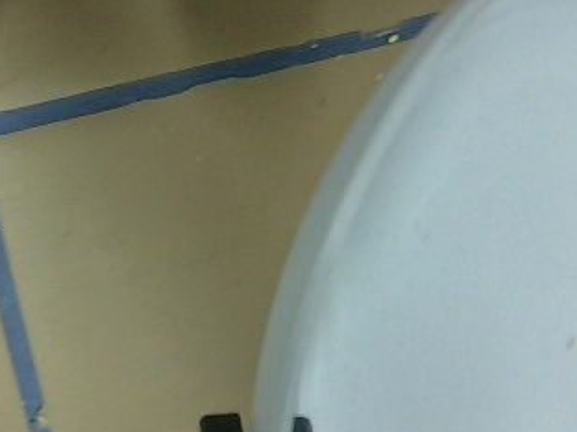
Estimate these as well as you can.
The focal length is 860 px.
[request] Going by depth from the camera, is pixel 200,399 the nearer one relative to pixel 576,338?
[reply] No.
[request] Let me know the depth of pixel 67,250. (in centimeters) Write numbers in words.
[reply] Thirty-eight centimetres.
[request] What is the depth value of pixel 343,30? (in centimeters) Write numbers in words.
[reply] Thirty-eight centimetres.
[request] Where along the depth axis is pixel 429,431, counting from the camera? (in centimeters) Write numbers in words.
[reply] Twenty centimetres.
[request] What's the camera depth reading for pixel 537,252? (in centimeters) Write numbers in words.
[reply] Twenty-one centimetres.
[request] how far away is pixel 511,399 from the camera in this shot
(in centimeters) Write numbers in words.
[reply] Twenty-two centimetres.
